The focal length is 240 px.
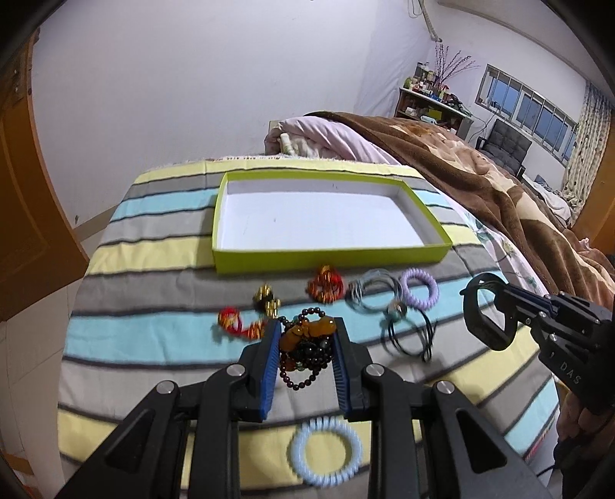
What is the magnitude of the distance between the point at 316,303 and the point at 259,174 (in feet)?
0.634

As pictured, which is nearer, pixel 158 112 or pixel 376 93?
pixel 158 112

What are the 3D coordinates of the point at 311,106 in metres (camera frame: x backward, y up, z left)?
(-1.332, 1.063, -0.054)

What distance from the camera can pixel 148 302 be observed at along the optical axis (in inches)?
7.20

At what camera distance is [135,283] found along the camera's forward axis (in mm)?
193

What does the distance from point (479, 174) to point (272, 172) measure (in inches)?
39.92

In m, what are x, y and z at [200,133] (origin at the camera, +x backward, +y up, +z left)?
(-1.016, 0.686, 0.541)

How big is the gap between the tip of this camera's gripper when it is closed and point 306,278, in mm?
102

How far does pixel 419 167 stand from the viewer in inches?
23.49

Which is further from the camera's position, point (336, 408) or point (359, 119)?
point (359, 119)

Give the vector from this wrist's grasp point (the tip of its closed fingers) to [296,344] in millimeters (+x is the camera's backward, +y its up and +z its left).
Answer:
(23, -4, 3)

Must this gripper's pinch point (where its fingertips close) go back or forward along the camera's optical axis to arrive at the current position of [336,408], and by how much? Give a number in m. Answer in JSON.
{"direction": "forward", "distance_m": 0.021}

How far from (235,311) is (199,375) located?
0.060 m

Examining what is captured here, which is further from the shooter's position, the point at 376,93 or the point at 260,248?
the point at 376,93

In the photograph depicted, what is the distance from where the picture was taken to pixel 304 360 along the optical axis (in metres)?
0.108

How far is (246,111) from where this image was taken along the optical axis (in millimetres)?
1093

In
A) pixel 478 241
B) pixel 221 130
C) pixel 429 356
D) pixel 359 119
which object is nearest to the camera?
pixel 429 356

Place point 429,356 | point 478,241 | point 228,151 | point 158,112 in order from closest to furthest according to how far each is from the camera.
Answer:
point 429,356 → point 478,241 → point 158,112 → point 228,151

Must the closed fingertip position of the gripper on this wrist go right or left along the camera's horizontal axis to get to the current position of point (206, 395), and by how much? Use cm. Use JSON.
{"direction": "left", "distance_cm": 3.1}

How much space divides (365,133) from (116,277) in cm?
69.0

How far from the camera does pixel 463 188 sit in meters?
0.587

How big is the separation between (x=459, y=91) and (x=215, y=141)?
7.896 feet

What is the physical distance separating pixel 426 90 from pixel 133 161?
2567 mm

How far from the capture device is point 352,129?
615 mm

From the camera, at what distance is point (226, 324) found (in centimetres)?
17.1

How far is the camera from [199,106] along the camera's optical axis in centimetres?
90.4

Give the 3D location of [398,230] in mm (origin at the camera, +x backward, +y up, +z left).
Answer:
(-302, 45, -130)
